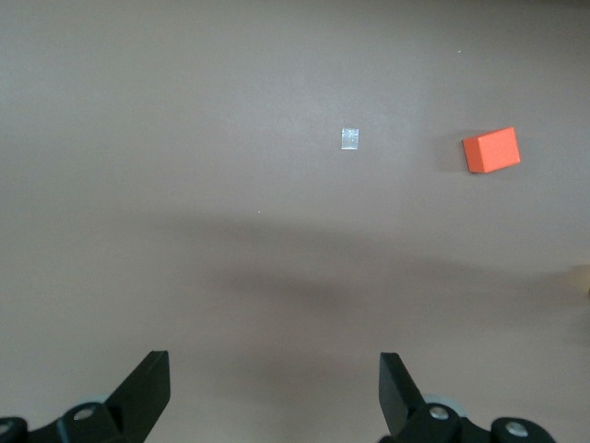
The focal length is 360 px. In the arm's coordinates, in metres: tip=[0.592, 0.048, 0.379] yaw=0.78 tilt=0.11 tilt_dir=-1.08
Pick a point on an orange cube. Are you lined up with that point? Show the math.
Orange cube: at (490, 151)
Going straight down, the gripper lands at: (299, 218)
Gap right in the picture ≈ 0.258 m
Gap up in the picture ≈ 0.093 m
Picture right, in the arm's axes = (cos(yaw), sin(yaw)) = (cos(0.78), sin(0.78)) = (0.711, 0.703)
Picture up, in the arm's axes = (-sin(yaw), cos(yaw)) = (-0.703, 0.711)
Move = gap right × picture right + gap up × picture up = 0.258 × (0.711, 0.703) + 0.093 × (-0.703, 0.711) = (0.118, 0.247) m
Target = tip + move = (0.592, 0.048) + (0.118, 0.247) = (0.710, 0.295) m
Length of the move = √(0.118² + 0.247²) = 0.274 m
Lined up (within 0.02 m)? 0.274 ≥ 0.02, so no
